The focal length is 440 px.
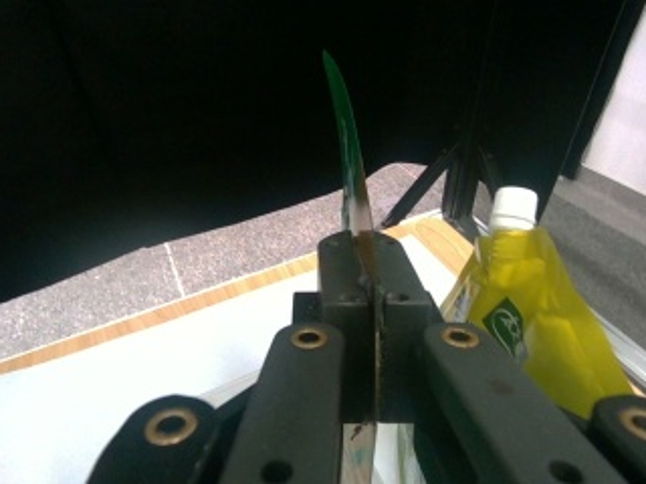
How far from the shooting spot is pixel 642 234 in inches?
57.60

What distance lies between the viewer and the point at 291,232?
5.042ft

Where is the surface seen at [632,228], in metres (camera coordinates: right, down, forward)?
(1.050, -0.044, 1.489)

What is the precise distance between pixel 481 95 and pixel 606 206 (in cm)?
72.7

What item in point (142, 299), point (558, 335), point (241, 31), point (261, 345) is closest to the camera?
point (558, 335)

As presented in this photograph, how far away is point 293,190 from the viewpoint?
1.410 m

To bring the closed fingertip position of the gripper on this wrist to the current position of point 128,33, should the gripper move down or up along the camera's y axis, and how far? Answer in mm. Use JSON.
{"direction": "up", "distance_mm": 457}

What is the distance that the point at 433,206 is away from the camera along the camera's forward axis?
5.300 ft

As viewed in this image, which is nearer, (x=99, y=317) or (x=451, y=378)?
(x=451, y=378)

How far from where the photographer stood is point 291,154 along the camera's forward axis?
1.312 meters

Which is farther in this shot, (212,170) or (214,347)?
(212,170)

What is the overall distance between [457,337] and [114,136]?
1.147 m

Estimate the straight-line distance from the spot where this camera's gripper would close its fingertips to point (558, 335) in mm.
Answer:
95

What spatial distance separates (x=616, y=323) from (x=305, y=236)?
94.7 cm

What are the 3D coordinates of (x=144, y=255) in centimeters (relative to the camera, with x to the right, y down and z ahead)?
(-60.6, 4.5, 147.9)

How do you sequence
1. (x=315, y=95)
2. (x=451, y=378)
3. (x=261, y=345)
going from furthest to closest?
(x=315, y=95) → (x=261, y=345) → (x=451, y=378)

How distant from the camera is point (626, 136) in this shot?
1.479 meters

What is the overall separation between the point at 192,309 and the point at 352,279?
396 millimetres

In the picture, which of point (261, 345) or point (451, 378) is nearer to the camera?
point (451, 378)

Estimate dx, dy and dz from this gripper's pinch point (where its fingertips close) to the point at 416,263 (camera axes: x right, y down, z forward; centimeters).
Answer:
(9.4, 1.7, 36.5)

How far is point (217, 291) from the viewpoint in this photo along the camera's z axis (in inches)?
18.67

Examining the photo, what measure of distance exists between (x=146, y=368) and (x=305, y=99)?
974 mm

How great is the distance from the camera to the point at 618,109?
1466 mm

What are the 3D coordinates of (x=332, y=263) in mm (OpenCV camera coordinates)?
(2, 5, 99)

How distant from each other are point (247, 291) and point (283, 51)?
0.828 meters

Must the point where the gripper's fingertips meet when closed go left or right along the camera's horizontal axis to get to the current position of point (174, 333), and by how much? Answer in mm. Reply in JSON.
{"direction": "left", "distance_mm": 152}

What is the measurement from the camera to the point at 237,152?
1.230 meters
